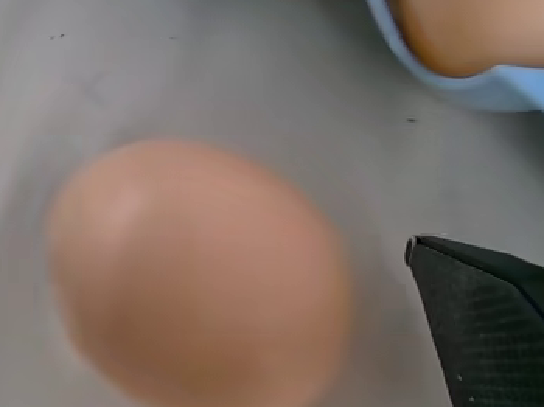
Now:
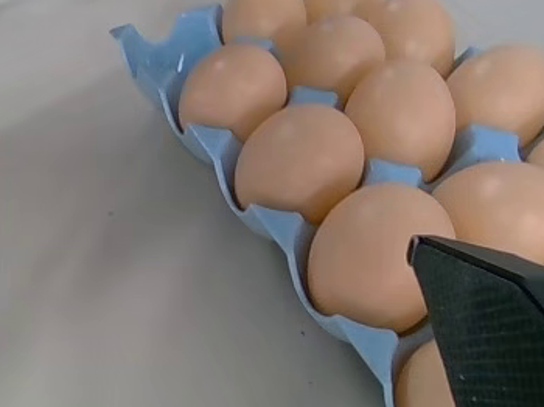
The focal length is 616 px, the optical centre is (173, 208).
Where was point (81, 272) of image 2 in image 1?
[33, 134]
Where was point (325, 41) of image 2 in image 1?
out of view
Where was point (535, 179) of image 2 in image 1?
out of view
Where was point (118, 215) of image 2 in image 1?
[64, 26]
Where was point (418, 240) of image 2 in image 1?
on the gripper
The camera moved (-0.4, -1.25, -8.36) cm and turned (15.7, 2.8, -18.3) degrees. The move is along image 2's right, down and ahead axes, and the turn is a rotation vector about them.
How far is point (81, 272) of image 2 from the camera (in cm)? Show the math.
Match in image 1: (33, 134)
Lens distortion: small
With the camera's turn undone = (33, 134) rotated by (-15.7, -2.8, 18.3) degrees = (6, 255)
Parallax in x = 6 - 81 = -75 px
Pixels from centre = 6 - 173 = -167 px
Depth = (focal length * move right - pixels from centre * move ahead) / parallax = (616 * (-0.4) - (-167) * (-8.36)) / (-75) = (-246.4 - 1396.12) / (-75) = -1642.52 / (-75) = 21.9 cm
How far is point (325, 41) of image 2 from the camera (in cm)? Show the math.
Match in image 1: out of view, so can't triangulate
Depth: about 23.7 cm
